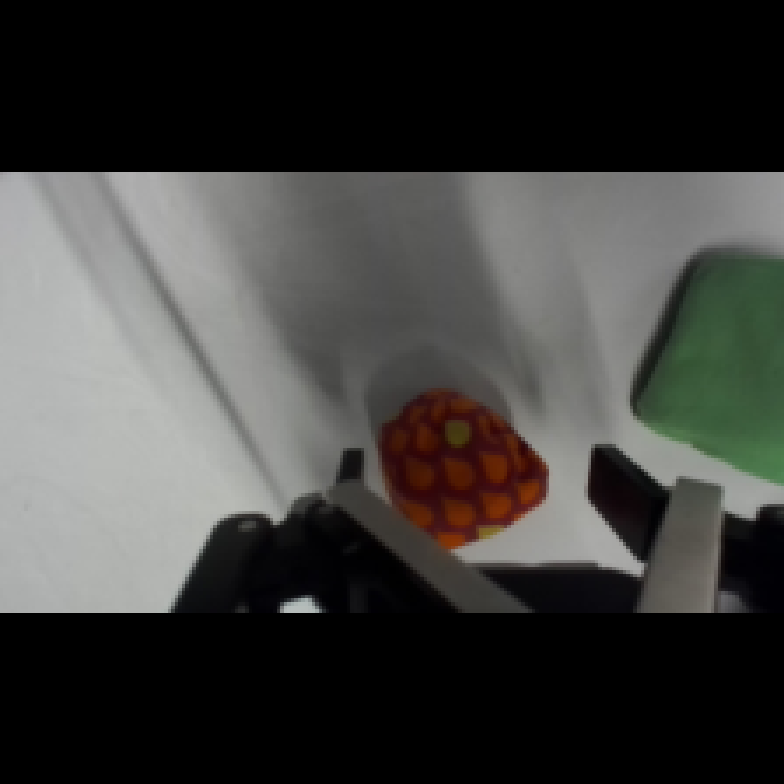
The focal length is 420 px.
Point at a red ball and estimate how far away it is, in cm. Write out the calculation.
Pixel: (460, 467)
Edges: (400, 412), (511, 524)
Span in pixels = sqrt((511 - 400)**2 + (524 - 412)**2) = 158 px
True span ~ 6.0 cm
Depth = focal length * true span / span in pixels = 420 * 6.0 / 158 = 15.9 cm
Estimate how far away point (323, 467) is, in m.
0.21
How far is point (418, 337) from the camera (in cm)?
19.0
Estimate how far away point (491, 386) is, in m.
0.20
